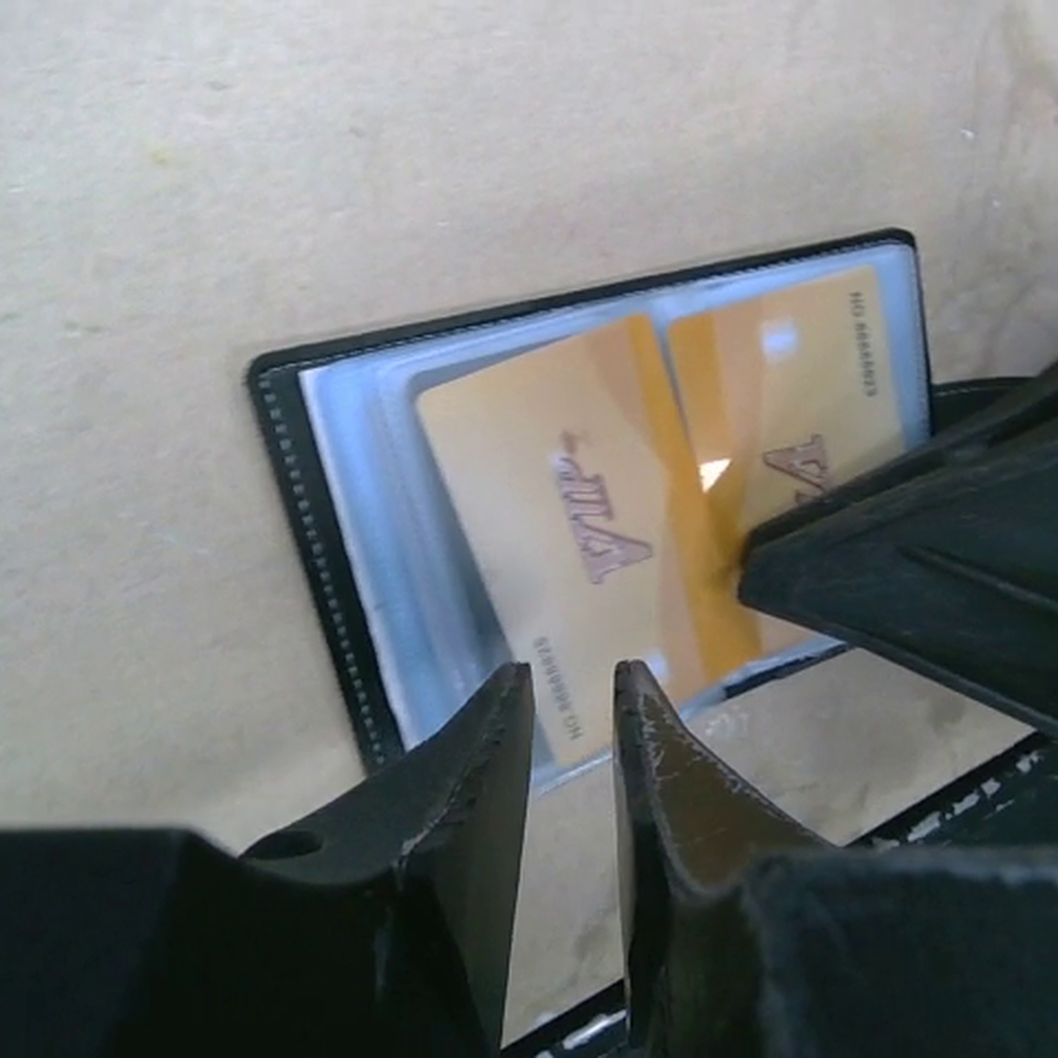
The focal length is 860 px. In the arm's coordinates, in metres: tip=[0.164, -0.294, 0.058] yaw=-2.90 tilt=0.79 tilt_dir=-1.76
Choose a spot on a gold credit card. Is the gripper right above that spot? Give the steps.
Gold credit card: at (560, 450)
Spot straight below the gripper: (514, 636)
Error right in the image ≈ 0.011 m
Error up in the image ≈ 0.039 m
Image right, in the arm's axes = (cos(yaw), sin(yaw)) = (cos(-2.90), sin(-2.90)) = (-0.971, -0.239)
Image up, in the arm's axes = (-sin(yaw), cos(yaw)) = (0.239, -0.971)
Move = error right × image right + error up × image up = 0.011 × (-0.971, -0.239) + 0.039 × (0.239, -0.971) = (-0.001, -0.040) m
New position = tip + move = (0.164, -0.294) + (-0.001, -0.040) = (0.163, -0.334) m
Distance to move = √((-0.001)² + (-0.040)²) = 0.040 m
Lined up (within 0.02 m)? 0.040 ≥ 0.02, so no
